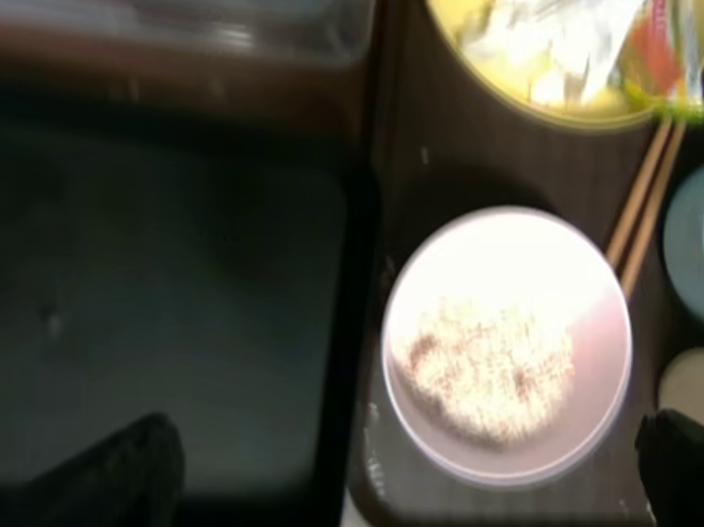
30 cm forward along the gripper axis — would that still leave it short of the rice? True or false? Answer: False.
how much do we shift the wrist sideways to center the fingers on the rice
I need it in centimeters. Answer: Right 4.0 cm.
